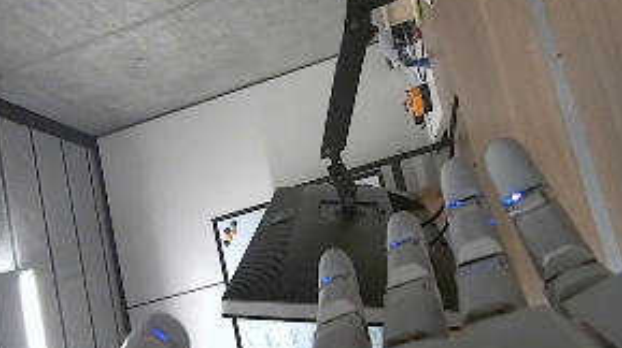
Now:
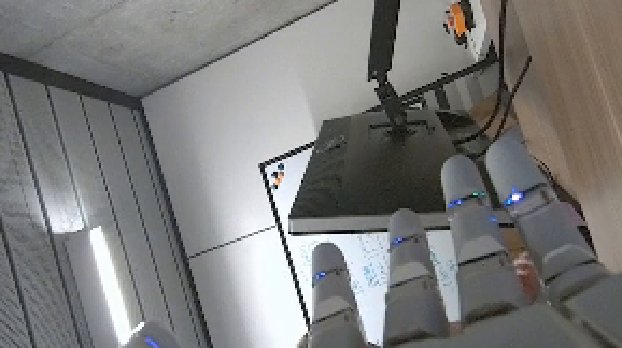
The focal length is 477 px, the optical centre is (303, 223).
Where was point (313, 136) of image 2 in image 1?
[268, 197]
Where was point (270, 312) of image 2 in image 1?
out of view
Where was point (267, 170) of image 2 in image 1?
[220, 226]
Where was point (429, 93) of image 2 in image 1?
[386, 167]
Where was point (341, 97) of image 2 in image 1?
[297, 165]
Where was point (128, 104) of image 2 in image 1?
[82, 142]
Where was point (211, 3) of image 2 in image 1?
[178, 55]
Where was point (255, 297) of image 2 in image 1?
out of view
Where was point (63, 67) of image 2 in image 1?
[15, 99]
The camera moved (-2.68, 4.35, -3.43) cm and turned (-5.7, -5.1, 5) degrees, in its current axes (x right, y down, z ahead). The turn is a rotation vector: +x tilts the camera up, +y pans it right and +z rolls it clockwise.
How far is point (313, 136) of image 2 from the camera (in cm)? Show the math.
Match in image 1: (268, 197)
Lens distortion: small, but non-square pixels can throw off triangulation
Depth by eye: about 241.8 cm
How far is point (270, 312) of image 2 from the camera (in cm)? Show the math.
Match in image 1: out of view, so can't triangulate
Depth by eye: about 245.3 cm
